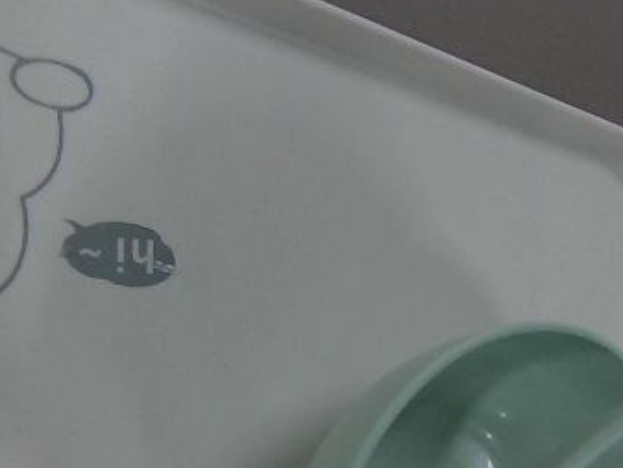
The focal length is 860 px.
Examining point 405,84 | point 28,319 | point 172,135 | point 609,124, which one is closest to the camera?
point 28,319

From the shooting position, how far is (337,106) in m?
0.260

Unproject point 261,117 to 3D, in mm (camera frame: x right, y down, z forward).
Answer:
(-14, -33, 247)

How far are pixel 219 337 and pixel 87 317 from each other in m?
0.035

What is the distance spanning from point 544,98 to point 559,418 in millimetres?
109

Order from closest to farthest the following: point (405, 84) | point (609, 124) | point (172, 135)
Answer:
point (172, 135) → point (405, 84) → point (609, 124)

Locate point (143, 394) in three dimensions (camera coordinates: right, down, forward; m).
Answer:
(-0.043, 0.042, 0.224)

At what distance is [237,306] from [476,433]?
0.279ft

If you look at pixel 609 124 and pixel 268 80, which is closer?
pixel 268 80

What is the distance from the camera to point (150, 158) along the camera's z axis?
0.231 meters

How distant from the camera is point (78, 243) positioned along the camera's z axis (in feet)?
0.721

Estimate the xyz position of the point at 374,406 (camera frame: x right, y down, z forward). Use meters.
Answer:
(0.015, 0.041, 0.203)

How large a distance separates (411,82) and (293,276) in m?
0.074

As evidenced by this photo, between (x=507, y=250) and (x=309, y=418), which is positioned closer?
(x=309, y=418)

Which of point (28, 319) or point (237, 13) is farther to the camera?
point (237, 13)

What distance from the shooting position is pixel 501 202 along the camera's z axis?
11.36 inches

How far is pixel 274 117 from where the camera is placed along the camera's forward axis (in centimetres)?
25.0

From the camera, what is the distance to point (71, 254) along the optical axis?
0.219 m

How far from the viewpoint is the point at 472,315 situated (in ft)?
0.914

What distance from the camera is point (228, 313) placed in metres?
0.237

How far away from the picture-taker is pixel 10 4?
0.713 feet

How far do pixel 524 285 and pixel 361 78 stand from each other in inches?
3.56

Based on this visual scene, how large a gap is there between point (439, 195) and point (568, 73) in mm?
78
